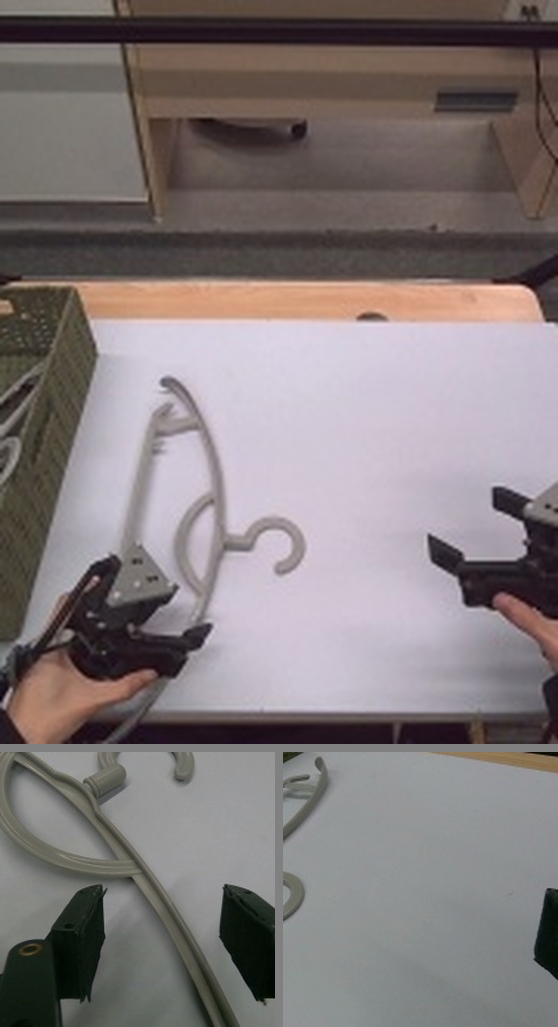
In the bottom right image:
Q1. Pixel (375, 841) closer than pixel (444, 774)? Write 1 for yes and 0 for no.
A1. 1

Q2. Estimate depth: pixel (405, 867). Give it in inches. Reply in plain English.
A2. The range from the camera to pixel (405, 867) is 11.1 inches.

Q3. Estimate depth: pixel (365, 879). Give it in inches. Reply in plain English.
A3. From the viewpoint of this photo, pixel (365, 879) is 10.7 inches away.

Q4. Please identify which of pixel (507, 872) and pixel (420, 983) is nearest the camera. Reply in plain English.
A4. Between pixel (507, 872) and pixel (420, 983), the one that comes first in depth is pixel (420, 983).

